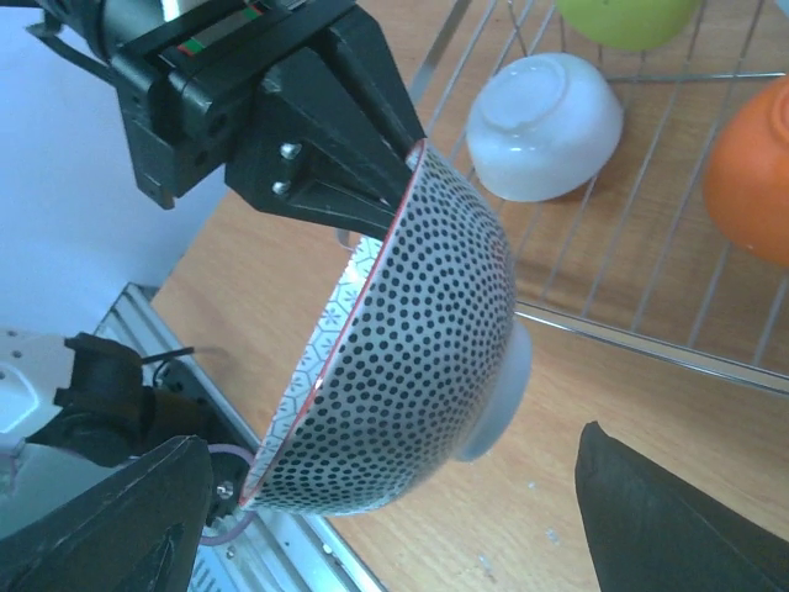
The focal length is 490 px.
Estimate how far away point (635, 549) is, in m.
0.08
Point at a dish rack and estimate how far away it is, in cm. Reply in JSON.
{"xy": [625, 264], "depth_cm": 32.3}
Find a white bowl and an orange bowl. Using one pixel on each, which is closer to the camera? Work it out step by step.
White bowl: at (546, 120), depth ~ 31.0 cm
Orange bowl: at (746, 178), depth ~ 24.1 cm
Comparison: 24.1 < 31.0
Closer: orange bowl
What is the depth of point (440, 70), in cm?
51.4
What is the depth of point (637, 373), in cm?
29.1
